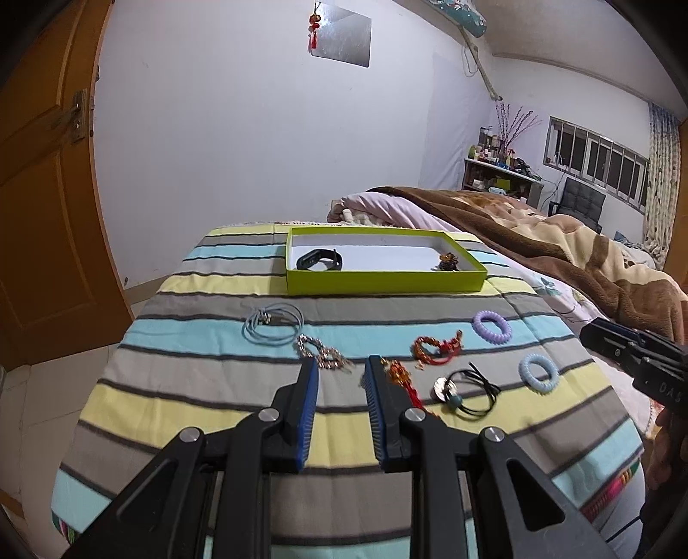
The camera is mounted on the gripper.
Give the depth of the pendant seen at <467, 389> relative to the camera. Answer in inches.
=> 8.2 inches
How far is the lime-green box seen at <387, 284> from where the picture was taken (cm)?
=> 31.9 centimeters
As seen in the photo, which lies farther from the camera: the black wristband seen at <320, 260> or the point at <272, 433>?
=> the black wristband seen at <320, 260>
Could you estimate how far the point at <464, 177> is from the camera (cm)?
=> 218.7 centimeters
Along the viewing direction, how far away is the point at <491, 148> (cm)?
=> 204.7 centimeters
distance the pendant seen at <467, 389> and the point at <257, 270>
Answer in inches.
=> 11.8 inches
